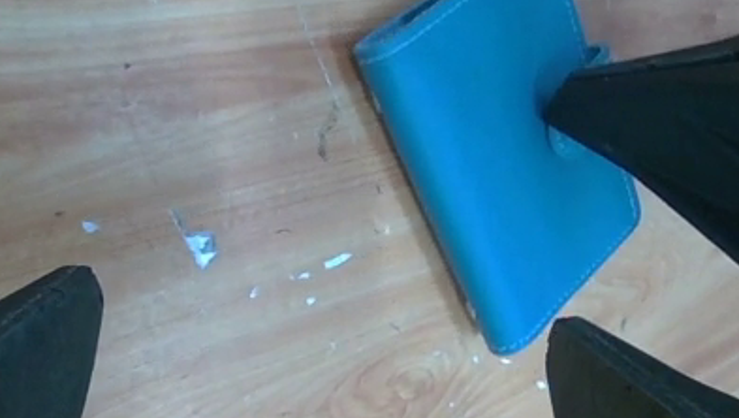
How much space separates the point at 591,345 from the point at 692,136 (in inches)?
4.02

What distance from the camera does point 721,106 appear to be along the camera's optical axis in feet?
0.67

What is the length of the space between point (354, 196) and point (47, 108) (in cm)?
8.6

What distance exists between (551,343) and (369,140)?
0.305ft

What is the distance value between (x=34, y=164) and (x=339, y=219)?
3.28 inches

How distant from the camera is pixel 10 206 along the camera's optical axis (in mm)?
173

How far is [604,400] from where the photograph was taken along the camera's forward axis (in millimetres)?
125

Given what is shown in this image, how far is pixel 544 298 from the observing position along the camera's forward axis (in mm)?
250

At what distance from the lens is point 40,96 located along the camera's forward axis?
0.17m

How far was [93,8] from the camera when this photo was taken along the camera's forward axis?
178 millimetres

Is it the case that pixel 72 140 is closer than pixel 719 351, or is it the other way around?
pixel 72 140

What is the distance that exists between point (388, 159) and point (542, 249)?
0.182 ft

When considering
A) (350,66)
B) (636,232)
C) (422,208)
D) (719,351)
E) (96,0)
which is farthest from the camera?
(719,351)

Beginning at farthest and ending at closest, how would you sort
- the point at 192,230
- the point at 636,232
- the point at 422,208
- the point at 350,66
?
the point at 636,232
the point at 422,208
the point at 350,66
the point at 192,230

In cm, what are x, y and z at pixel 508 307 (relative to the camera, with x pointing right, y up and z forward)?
(4.1, -2.9, 24.3)

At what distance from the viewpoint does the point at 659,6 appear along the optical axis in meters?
0.29

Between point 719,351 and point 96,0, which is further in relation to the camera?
point 719,351

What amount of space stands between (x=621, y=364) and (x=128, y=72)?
125 mm

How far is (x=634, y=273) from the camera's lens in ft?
1.00

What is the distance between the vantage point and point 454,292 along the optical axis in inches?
10.01

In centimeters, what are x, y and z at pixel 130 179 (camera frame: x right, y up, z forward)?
(-5.7, 0.7, 18.8)

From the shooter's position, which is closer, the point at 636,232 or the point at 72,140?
the point at 72,140

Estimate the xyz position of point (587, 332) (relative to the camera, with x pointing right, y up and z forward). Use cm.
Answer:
(3.6, -2.0, 13.6)
